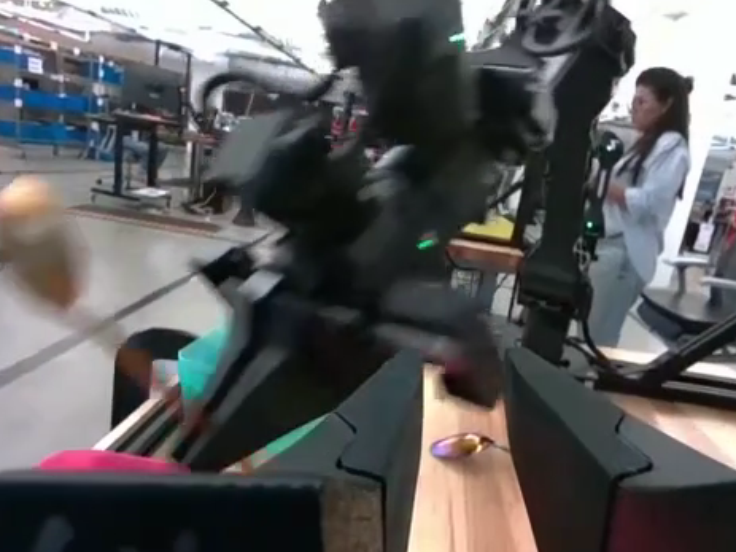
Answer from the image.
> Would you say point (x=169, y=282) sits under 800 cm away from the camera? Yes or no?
yes
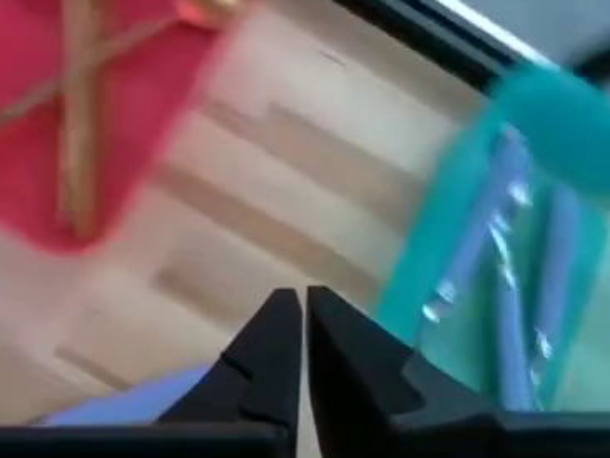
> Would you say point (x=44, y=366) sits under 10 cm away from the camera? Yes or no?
no
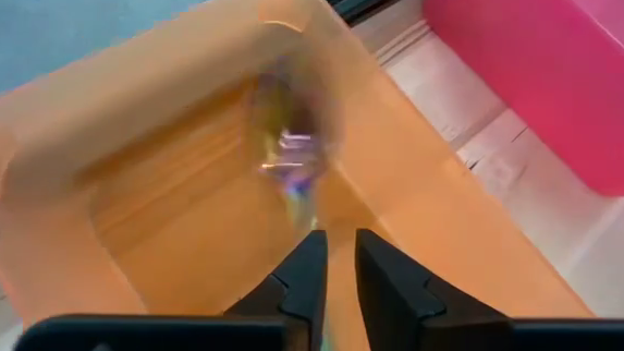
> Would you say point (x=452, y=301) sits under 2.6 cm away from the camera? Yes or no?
no
